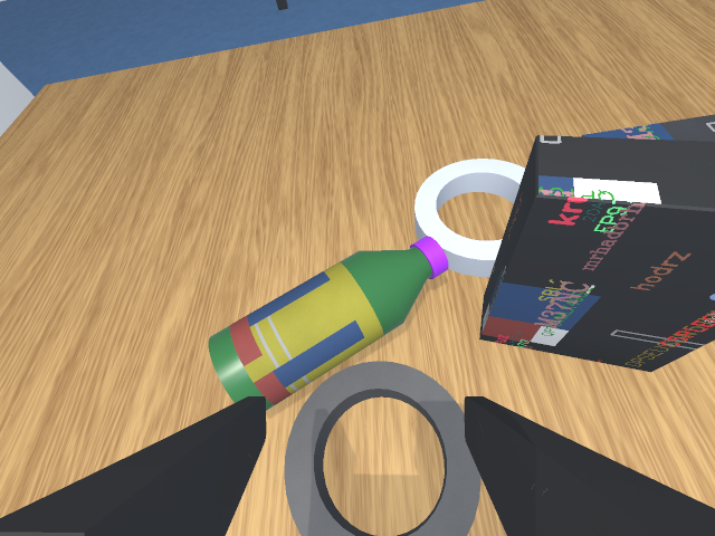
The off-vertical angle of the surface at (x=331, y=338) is 39°.
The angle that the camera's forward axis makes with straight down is 34°.
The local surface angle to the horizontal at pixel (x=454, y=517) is 0°.
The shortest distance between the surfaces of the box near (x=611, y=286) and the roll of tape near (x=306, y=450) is 2 inches.
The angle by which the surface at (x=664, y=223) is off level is 90°.
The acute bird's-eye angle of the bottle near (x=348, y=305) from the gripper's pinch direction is 31°.
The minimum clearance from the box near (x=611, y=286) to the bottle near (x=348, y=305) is 1 inch.
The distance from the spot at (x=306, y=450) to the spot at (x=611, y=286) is 7 inches.
